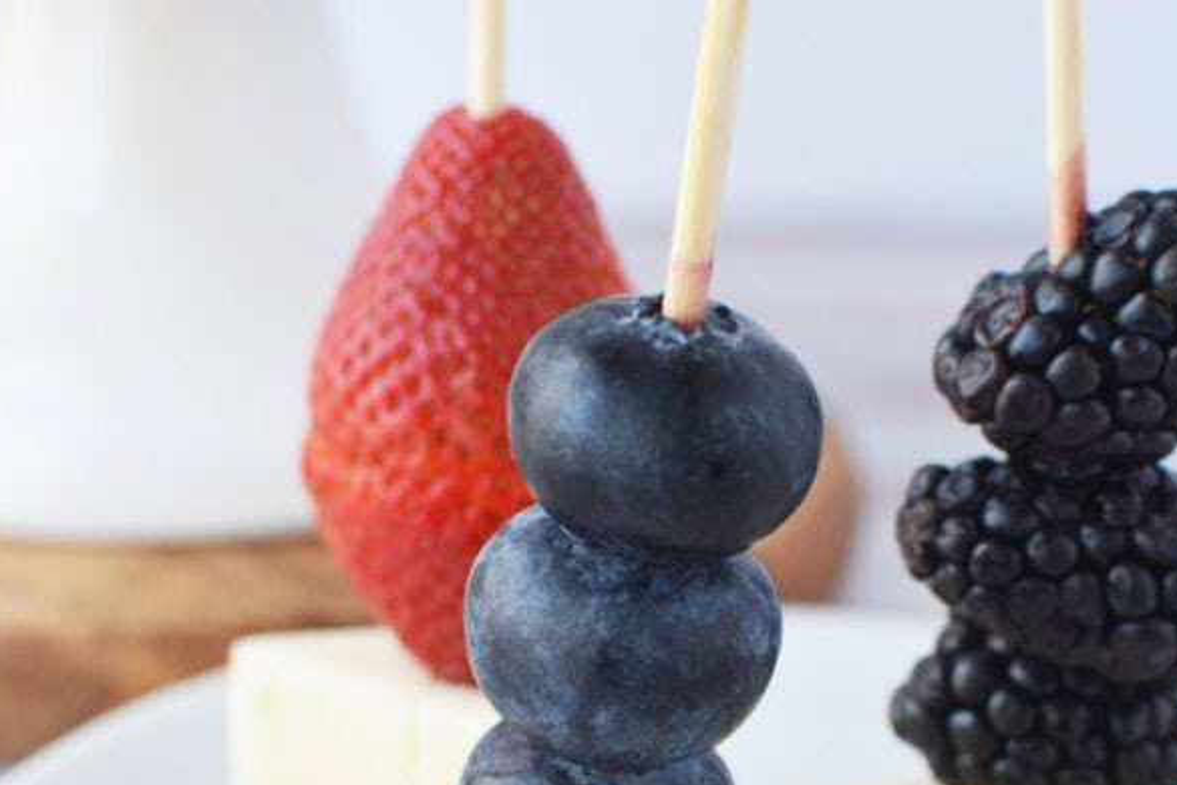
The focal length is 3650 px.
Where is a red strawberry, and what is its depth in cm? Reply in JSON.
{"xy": [443, 365], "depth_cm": 26.2}
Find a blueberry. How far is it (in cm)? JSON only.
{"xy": [616, 641], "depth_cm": 21.7}
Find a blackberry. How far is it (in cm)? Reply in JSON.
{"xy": [1107, 337], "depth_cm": 23.6}
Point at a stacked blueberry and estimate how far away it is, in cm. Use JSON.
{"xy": [628, 616], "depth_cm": 21.7}
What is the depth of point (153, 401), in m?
0.332
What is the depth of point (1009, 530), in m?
0.242
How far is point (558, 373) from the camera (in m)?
0.214
